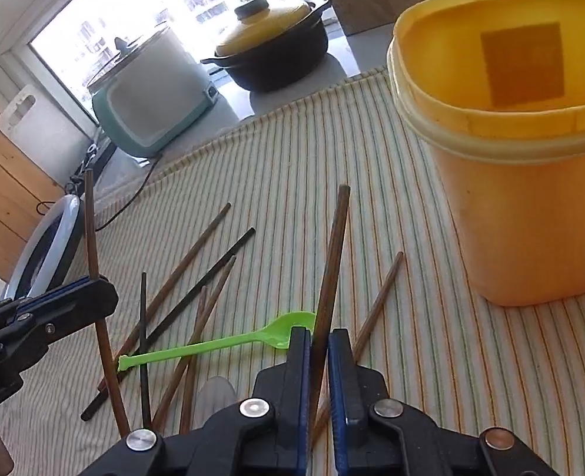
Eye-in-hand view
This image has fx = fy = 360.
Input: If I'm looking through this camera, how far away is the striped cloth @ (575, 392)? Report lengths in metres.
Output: About 0.133 metres
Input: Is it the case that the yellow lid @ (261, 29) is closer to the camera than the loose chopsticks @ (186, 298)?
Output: No
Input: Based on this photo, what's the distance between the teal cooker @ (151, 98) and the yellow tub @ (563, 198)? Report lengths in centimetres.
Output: About 50.6 centimetres
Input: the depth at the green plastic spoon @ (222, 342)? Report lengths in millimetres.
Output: About 254 millimetres
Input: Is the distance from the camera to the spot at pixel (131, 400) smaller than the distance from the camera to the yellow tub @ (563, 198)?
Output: No
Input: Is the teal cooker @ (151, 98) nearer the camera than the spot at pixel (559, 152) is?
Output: No
